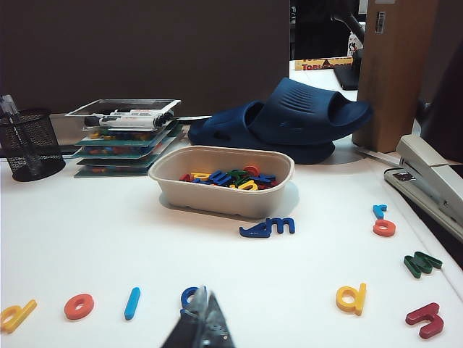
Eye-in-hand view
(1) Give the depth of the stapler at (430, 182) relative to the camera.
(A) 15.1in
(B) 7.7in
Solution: (A) 15.1in
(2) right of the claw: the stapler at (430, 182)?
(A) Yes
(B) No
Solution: (A) Yes
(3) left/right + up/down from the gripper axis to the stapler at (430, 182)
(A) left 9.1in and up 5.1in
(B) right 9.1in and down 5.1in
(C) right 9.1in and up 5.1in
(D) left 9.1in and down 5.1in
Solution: (B) right 9.1in and down 5.1in
